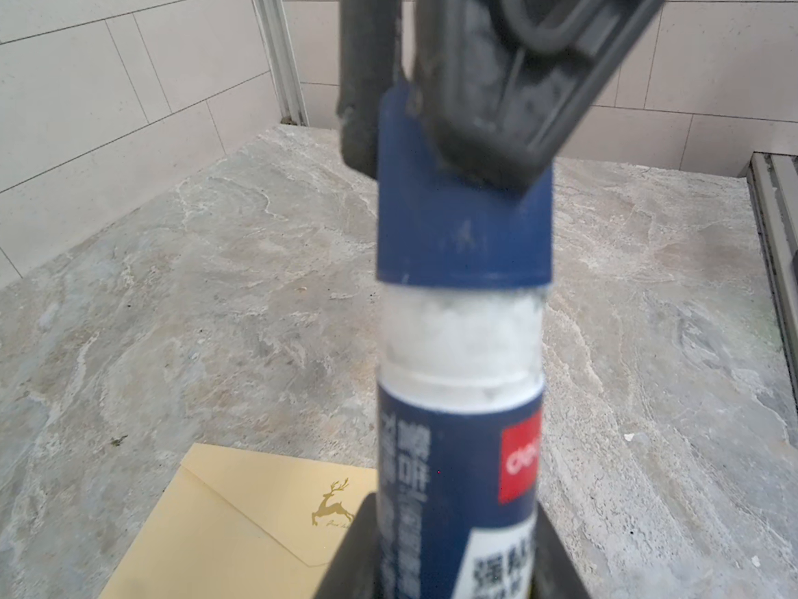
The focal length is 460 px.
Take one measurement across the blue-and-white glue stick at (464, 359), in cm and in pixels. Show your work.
Actual span ≈ 2.3 cm
Edges: (381, 359), (540, 360)
Span in the image = √((540 - 381)² + (360 - 359)²) = 159 px
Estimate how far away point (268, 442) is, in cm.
31.9
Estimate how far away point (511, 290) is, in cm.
6.1
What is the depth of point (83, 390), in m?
0.365
